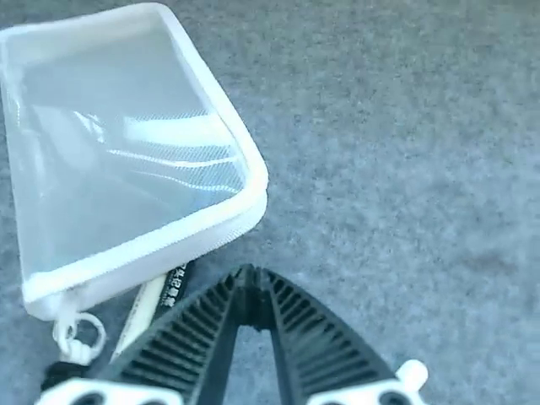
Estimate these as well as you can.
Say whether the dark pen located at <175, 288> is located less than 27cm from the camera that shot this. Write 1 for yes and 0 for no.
1
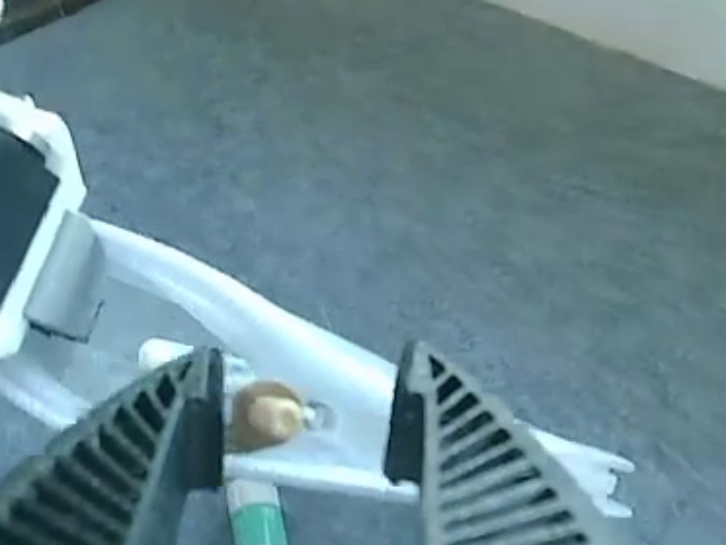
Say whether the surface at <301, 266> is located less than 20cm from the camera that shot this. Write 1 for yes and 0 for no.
0
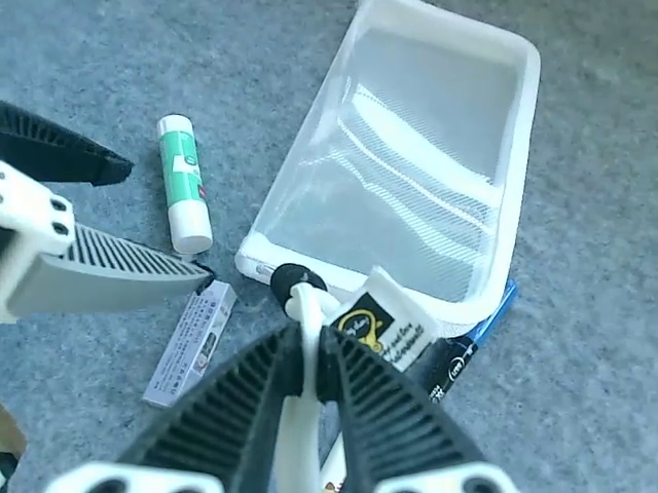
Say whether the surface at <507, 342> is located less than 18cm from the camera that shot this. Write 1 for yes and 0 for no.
0
